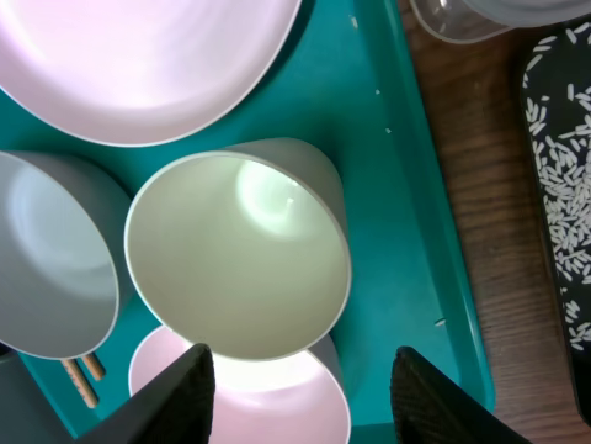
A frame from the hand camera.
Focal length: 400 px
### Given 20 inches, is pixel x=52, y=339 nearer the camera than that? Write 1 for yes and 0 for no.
1

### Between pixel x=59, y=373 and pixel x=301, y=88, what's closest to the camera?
pixel x=301, y=88

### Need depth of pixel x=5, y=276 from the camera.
9.6 inches

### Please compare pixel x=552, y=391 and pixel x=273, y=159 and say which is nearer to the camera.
pixel x=273, y=159

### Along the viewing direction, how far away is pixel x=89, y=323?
9.3 inches

